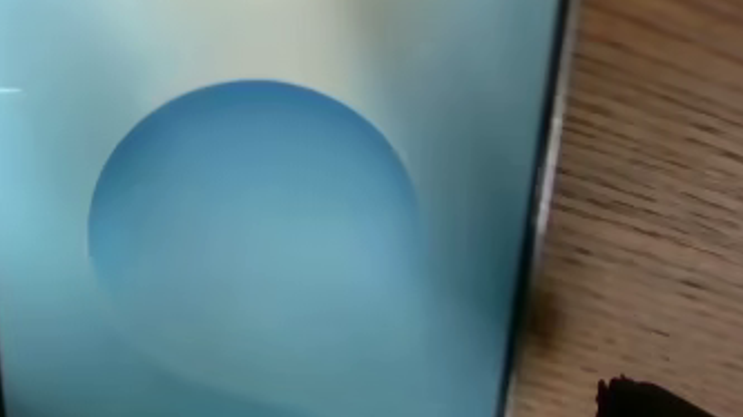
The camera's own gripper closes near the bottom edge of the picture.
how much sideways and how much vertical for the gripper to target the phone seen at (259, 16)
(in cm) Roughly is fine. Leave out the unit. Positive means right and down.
[0, -5]
